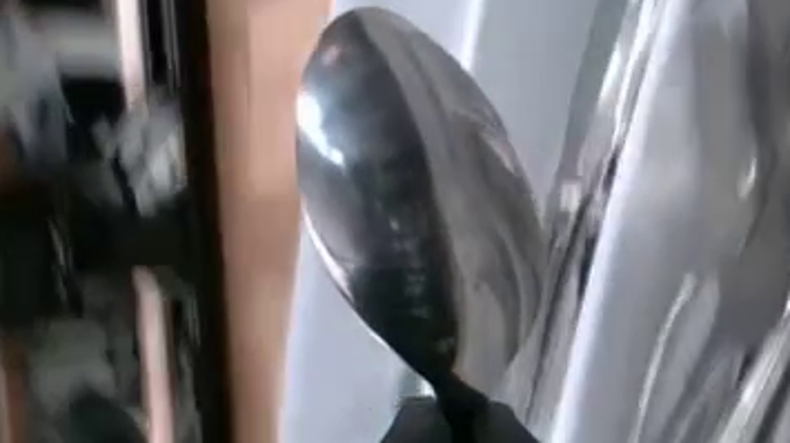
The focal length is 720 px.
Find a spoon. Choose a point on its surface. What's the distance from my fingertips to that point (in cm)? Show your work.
Where the fingertips would meet: pixel (458, 434), depth ≈ 10.9 cm
Spoon: pixel (417, 199), depth ≈ 9.9 cm
Forward = object depth - fingertip depth = 9.9 - 10.9 = -1.0 cm
Right of the fingertips ≈ -0.7 cm
Down from the fingertips ≈ -3.4 cm
Distance = √(forward² + right² + down²) = √((-1.0)² + (-0.7)² + (-3.4)²) = 3.6 cm
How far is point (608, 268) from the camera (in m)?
0.167
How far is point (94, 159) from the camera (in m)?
0.441
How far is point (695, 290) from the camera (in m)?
0.166
